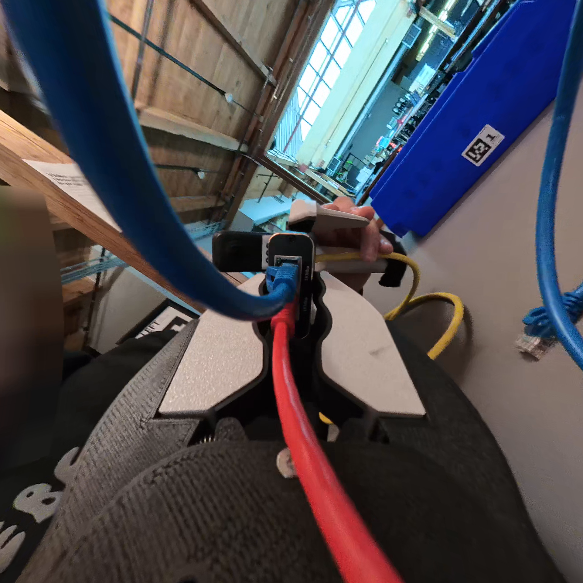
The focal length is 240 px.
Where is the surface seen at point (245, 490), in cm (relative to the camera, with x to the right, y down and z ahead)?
(-0.9, 3.7, 4.6)

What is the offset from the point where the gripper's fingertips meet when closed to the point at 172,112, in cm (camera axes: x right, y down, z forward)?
(-159.6, -239.3, 313.1)

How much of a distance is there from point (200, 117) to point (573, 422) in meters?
4.847

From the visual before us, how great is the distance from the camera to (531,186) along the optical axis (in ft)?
0.762

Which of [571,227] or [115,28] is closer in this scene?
[571,227]

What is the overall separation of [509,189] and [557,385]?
232mm

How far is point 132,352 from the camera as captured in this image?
0.398m

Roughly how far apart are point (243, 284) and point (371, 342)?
2.49 inches

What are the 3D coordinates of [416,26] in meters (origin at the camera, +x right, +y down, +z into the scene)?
(2.361, -5.024, 4.633)

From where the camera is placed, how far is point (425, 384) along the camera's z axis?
70 mm

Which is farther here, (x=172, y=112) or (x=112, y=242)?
(x=172, y=112)

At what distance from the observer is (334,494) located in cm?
4.4

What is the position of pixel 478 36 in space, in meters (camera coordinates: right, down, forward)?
(1.784, -2.426, 2.331)

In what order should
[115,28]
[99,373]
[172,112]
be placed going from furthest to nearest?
[172,112]
[115,28]
[99,373]

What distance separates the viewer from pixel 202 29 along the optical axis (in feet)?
9.693

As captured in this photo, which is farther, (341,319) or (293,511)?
(341,319)

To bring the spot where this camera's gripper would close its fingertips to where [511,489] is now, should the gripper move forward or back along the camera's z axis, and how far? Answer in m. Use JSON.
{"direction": "back", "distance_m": 0.095}

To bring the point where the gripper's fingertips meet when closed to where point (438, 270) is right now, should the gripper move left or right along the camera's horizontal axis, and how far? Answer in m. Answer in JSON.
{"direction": "right", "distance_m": 0.173}

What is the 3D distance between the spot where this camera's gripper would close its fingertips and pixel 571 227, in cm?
19.5

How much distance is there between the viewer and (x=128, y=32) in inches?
91.50

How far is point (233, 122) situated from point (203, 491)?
5683mm

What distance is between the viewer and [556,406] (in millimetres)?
115

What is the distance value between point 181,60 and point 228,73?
1030 millimetres

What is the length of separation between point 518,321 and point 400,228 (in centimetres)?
26.6

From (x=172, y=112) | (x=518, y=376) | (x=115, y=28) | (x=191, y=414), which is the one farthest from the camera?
(x=172, y=112)

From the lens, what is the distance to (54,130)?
2251mm

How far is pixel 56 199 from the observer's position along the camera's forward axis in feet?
3.172
